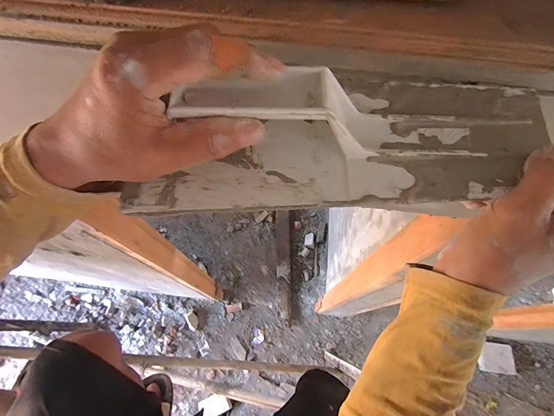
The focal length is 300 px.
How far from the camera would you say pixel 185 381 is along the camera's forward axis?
3.722 ft

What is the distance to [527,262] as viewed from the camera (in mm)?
192

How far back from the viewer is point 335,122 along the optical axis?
0.557 feet

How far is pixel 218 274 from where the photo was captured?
242.8 cm

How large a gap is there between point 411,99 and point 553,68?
0.327 feet

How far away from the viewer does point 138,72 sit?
5.41 inches

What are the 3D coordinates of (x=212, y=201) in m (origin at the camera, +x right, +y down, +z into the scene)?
(-0.043, -0.005, 0.201)

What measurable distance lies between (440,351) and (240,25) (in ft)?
0.906

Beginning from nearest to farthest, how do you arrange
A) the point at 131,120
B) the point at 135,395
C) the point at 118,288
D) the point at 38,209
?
the point at 131,120, the point at 38,209, the point at 135,395, the point at 118,288

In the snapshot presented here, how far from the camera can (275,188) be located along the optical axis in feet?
0.666

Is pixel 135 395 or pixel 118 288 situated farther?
pixel 118 288

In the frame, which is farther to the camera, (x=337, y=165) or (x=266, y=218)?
(x=266, y=218)

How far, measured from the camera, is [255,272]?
2464 millimetres

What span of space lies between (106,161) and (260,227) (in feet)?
8.053

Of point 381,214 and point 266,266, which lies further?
point 266,266

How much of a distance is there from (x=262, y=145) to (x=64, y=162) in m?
0.119

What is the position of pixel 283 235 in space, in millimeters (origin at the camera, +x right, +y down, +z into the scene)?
(54, 234, 2581)

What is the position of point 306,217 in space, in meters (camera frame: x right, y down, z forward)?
(0.262, 0.082, 2.621)

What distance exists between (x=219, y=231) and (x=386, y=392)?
2416mm

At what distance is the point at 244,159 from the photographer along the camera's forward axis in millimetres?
210

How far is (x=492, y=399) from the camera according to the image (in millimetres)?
2048

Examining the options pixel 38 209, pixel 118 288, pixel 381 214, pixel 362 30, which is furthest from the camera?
pixel 118 288

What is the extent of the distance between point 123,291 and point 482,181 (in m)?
2.555
